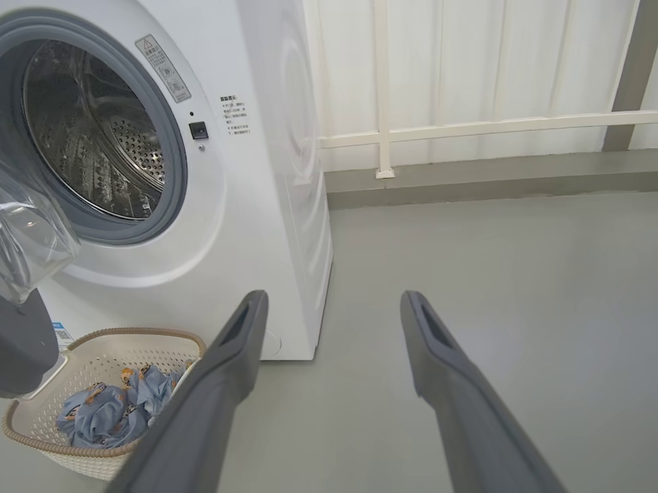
Prompt: Camera distance of the surface at (606,113)?
Response: 115.1 centimetres

Prompt: What's the camera depth reading for the surface at (288,435)?
Response: 54.9 centimetres

Prompt: So how far away from us is the surface at (129,73) in this picture?
Response: 41.0 centimetres

Prompt: Kindly provide the distance between the surface at (362,59) and the surface at (193,176).
Response: 92.8 centimetres

Prompt: Quick one: depth of the surface at (362,59)?
Response: 117.1 centimetres

Prompt: What is the direct line distance between the surface at (250,444) and the surface at (129,73)?
Response: 56.2 centimetres

